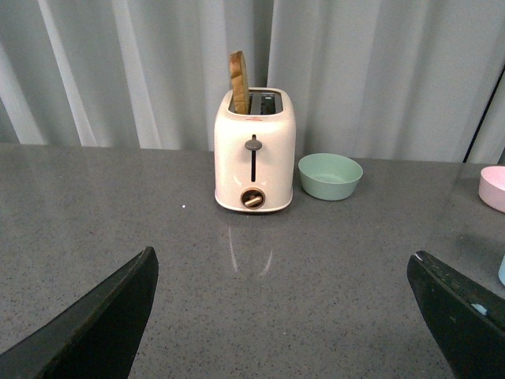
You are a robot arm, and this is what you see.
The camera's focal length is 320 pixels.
Operator: Is it a move to the right to line the TCP up with the brown slice located at (237, 59)? (Y/N)
Robot: N
Operator: Tell me how much farther the gripper must advance to line up with the brown slice located at (237, 59). Give it in inches. A rough figure will do. Number only.
Robot: 18
Operator: how much further forward from the jaw tips to the toaster located at (253, 142)
Give it in inches. A rough figure will do. Number only.
Robot: 13
